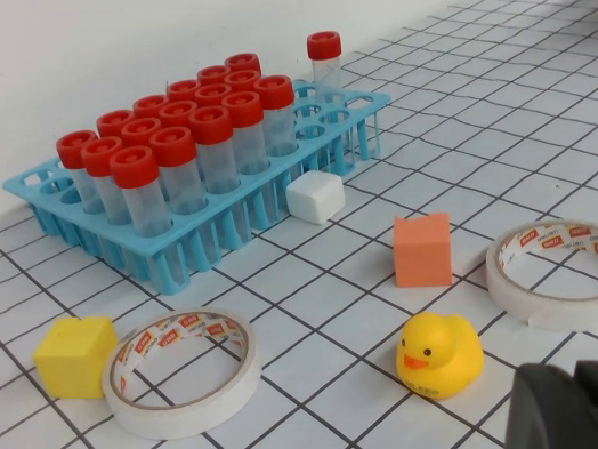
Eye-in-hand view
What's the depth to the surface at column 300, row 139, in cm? Around 58.8 cm.
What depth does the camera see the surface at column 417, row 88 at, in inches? Around 31.6 in.
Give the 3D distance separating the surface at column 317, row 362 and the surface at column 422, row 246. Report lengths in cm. Around 10.4 cm.
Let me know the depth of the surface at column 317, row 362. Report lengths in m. Around 0.427 m.
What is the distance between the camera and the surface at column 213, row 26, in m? Around 0.767 m.
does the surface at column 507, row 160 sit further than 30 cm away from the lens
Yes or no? Yes.
